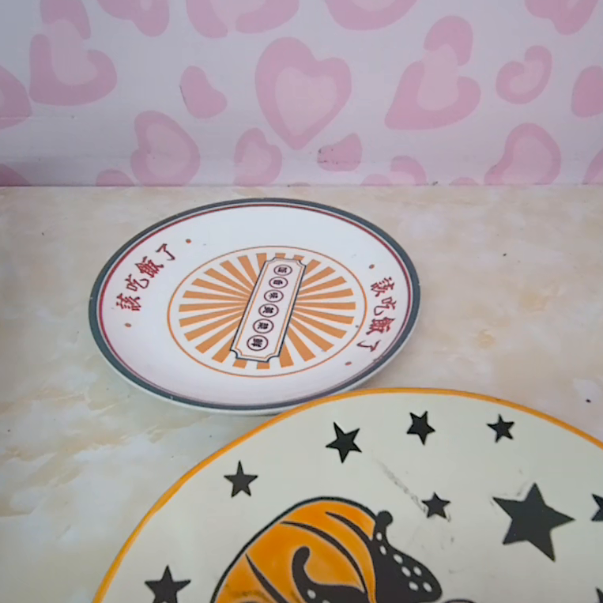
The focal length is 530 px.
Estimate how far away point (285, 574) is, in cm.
18.8
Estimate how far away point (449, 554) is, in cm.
19.5
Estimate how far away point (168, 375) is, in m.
0.257
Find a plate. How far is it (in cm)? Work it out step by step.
Position in the image: (253, 307)
Opposite edges: (89, 305), (418, 305)
Apparent size = 418 - 89 = 329 px
Actual size ≈ 17.3 cm
Distance from the camera = focal length · actual size / apparent size = 530 · 17.3 / 329 = 27.9 cm
